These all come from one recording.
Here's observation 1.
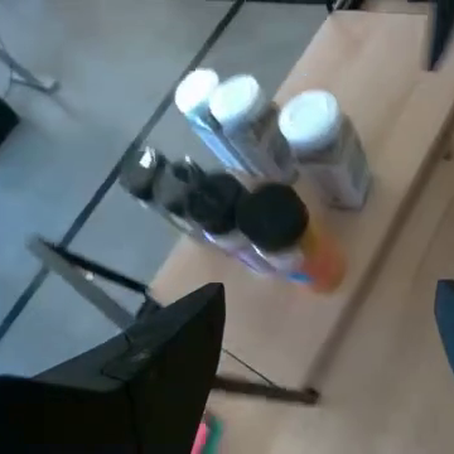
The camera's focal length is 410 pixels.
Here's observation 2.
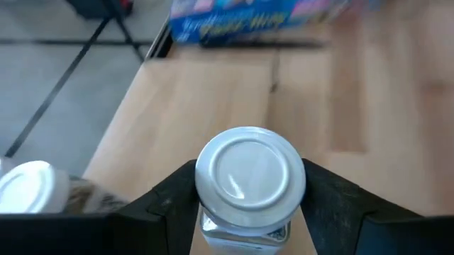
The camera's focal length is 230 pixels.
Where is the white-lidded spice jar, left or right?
left
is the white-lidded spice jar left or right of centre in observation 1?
right
